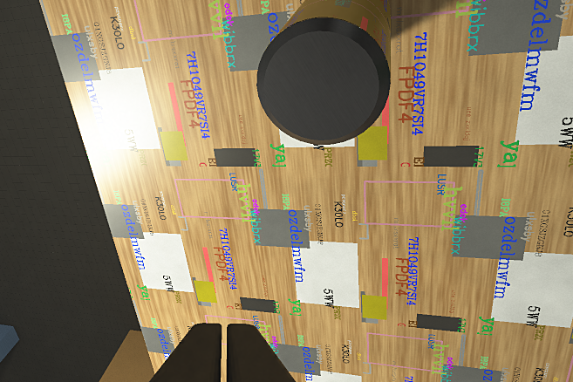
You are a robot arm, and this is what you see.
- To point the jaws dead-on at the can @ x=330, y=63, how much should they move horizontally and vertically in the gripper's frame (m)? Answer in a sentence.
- Aligning the claw with the can @ x=330, y=63 in the gripper's frame takes 0.039 meters right and 0.032 meters up.
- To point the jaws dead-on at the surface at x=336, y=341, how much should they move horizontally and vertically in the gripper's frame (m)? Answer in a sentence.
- Aligning the claw with the surface at x=336, y=341 in the gripper's frame takes 0.099 meters right and 0.254 meters down.
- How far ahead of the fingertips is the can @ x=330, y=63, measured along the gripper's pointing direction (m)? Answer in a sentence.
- Counting only the direction the gripper points, the can @ x=330, y=63 is ahead of the jaw tips by 0.107 meters.
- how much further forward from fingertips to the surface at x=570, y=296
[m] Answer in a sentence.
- Only counting the approach direction, the surface at x=570, y=296 is forward of the fingertip plane by 0.198 meters.
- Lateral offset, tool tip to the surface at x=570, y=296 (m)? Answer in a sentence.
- The lateral offset of the surface at x=570, y=296 from the gripper fingertips is 0.248 meters right.
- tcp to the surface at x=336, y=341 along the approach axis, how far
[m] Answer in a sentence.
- Projected onto the approach axis, the distance from the fingertips to the surface at x=336, y=341 comes to 0.247 meters.
